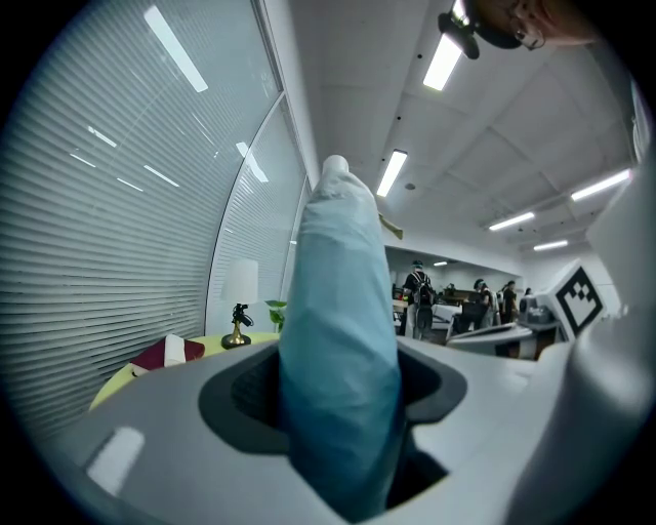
Prompt: Less than 4 ft between the lens and point 205,209? Return JSON.
Response: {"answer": true}

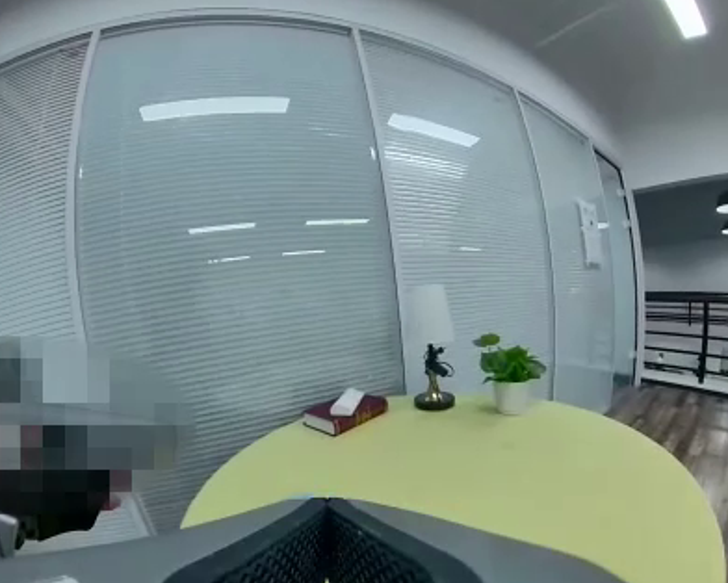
Prompt: Less than 0.8 ft between the lens and the table at pixel 552,470? Return JSON.
Response: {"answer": false}

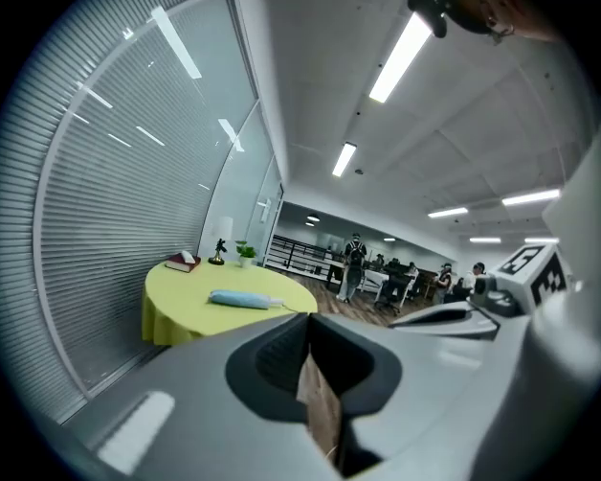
Prompt: Less than 3 ft between the lens and the umbrella at pixel 239,300? Return JSON.
Response: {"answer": true}

